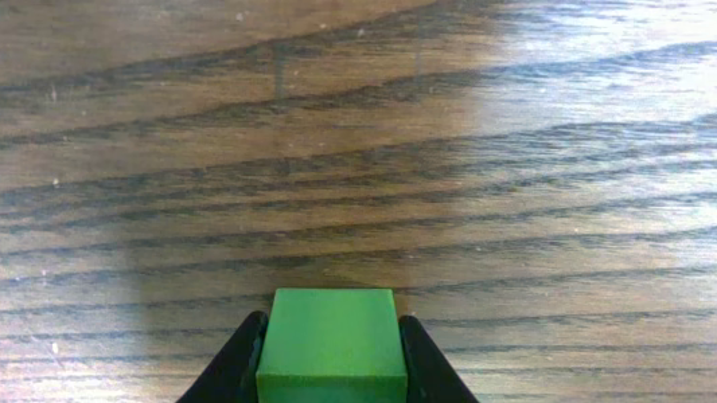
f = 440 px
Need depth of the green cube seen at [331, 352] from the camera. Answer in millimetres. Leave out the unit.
80
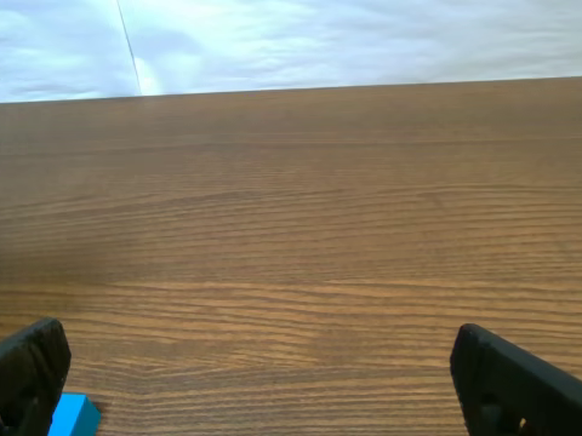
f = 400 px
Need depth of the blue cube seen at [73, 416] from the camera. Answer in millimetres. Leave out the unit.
207
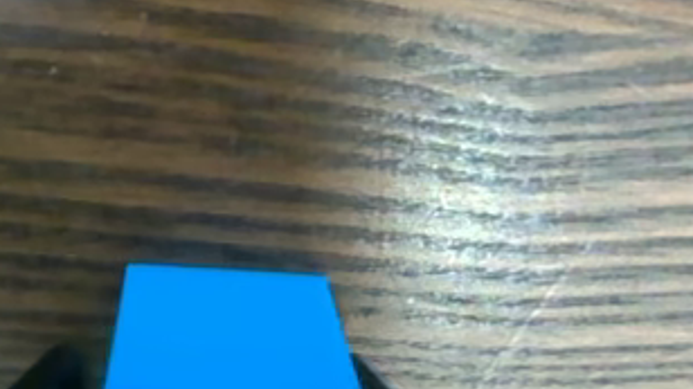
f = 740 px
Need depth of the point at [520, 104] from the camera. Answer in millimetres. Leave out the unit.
94
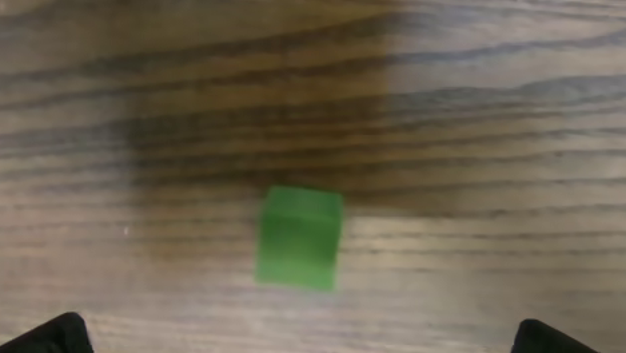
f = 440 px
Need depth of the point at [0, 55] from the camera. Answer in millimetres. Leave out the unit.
147
